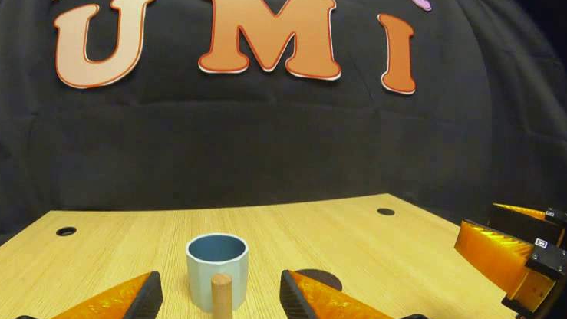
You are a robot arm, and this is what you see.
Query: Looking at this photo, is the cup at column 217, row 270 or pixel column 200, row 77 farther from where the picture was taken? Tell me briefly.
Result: Pixel column 200, row 77 is farther.
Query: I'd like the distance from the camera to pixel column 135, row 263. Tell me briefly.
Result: Somewhere near 331 millimeters.
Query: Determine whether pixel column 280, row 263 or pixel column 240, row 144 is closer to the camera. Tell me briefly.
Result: Pixel column 280, row 263, it seems.
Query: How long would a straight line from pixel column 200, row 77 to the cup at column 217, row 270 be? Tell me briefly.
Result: Close to 512 millimeters.
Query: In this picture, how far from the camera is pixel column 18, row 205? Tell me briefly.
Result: Looks like 431 millimeters.
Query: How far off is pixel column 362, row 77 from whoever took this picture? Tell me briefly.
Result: 695 millimeters.
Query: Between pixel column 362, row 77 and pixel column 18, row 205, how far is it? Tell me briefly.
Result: I get 1211 millimeters.
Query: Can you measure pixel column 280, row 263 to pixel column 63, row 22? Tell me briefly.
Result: I'd say 884 millimeters.
